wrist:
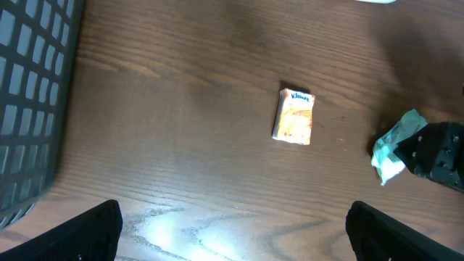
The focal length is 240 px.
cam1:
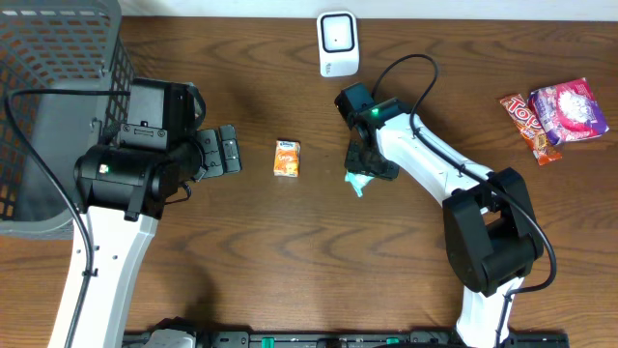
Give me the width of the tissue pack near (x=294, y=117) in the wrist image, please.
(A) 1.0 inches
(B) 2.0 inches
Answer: (B)
